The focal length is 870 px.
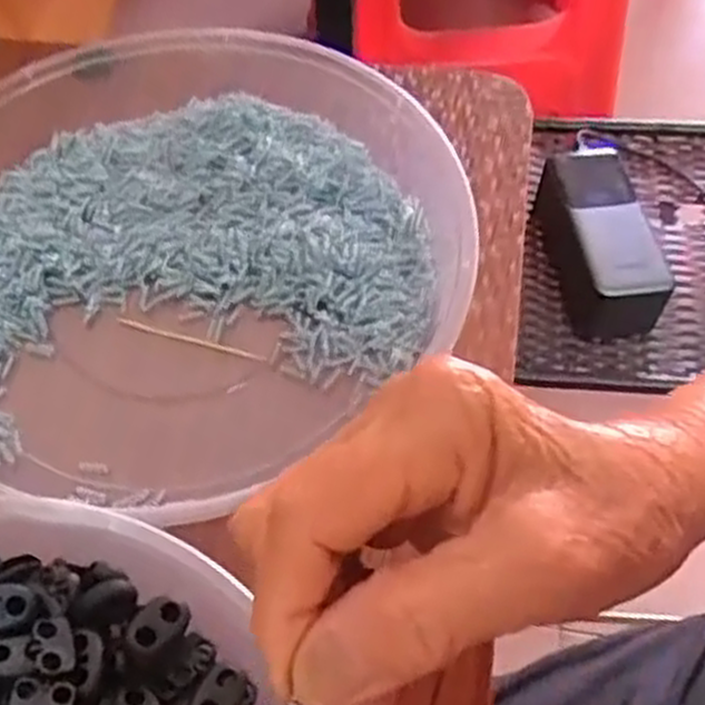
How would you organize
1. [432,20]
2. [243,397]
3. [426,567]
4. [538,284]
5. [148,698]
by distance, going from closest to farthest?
[426,567]
[148,698]
[243,397]
[538,284]
[432,20]

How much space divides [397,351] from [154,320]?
10.0 cm

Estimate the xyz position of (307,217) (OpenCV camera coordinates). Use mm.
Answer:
(-19, -56, 370)

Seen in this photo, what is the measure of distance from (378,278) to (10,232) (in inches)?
6.18

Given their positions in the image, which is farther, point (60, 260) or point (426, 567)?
point (60, 260)

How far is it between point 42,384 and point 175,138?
5.41 inches

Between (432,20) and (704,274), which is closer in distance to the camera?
(704,274)

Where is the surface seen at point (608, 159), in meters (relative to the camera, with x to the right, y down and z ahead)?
(0.186, -0.140, 0.656)

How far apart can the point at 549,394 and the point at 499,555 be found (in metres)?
0.419

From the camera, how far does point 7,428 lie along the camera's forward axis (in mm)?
327

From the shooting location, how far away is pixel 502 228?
38.4 cm

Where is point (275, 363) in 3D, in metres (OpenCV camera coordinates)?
(-0.030, 0.004, 0.341)

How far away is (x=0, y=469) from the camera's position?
0.315 meters

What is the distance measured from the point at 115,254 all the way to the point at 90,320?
1.23 inches

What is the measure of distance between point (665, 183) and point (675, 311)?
130 millimetres

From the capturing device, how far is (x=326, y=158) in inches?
15.60

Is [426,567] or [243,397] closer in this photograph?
[426,567]

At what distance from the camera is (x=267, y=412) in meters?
0.331

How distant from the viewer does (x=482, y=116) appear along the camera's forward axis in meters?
0.425

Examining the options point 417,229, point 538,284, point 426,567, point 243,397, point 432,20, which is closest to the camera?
point 426,567

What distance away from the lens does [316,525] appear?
18.7cm

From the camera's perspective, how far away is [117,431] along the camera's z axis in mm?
328

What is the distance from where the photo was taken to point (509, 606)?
0.182 meters
